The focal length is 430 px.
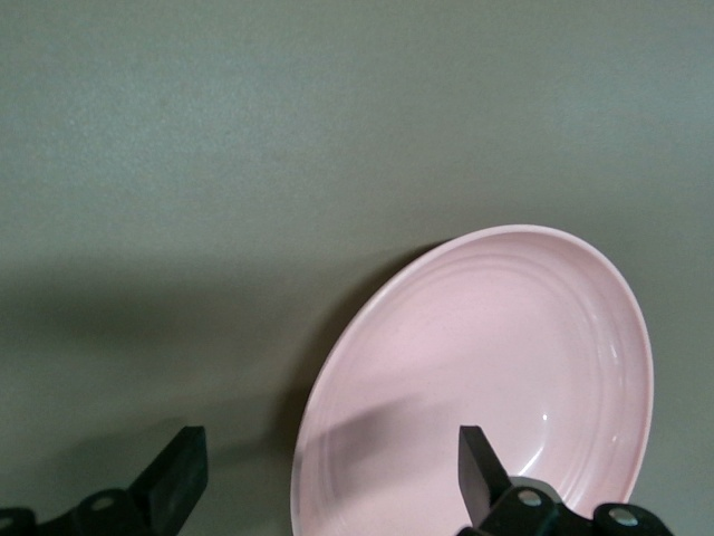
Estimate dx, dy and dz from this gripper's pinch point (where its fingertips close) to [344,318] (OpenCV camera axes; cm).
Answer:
(0.4, -4.3, 1.6)

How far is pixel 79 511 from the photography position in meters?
0.102

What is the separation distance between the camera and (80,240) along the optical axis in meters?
0.140

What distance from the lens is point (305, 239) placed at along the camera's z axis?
16.9cm

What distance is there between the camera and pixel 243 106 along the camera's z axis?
155 mm

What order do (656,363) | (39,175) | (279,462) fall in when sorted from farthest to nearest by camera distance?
(656,363) → (279,462) → (39,175)

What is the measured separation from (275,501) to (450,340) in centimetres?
10.2

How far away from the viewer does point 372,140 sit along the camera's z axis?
176 mm

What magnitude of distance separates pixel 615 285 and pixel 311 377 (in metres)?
0.153

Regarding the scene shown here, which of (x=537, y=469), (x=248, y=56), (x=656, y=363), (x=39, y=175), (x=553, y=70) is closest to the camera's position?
(x=39, y=175)

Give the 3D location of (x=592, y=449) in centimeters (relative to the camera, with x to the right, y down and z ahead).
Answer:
(12.9, 9.8, 23.8)

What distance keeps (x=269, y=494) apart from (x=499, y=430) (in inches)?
4.58

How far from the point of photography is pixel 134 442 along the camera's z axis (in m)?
0.153

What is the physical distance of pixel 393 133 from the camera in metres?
0.179

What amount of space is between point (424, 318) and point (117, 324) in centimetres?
12.0

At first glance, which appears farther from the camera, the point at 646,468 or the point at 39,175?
the point at 646,468

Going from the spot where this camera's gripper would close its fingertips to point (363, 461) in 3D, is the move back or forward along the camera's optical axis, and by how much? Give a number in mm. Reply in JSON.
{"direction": "forward", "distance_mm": 25}

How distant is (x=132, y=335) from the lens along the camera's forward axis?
0.489 ft

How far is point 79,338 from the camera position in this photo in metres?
0.143

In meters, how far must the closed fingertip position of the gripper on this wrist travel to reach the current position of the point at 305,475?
0.022

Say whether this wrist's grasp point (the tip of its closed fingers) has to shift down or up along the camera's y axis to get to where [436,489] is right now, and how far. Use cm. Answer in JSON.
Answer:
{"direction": "down", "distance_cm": 4.2}

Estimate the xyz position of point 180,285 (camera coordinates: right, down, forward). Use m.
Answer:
(-0.064, 0.004, 0.153)

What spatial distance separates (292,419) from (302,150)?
4.22 inches

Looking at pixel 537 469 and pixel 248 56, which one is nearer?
pixel 248 56

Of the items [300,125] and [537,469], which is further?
[537,469]

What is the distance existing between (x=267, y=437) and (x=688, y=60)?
11.86 inches

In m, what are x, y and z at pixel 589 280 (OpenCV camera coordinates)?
(0.112, 0.004, 0.211)
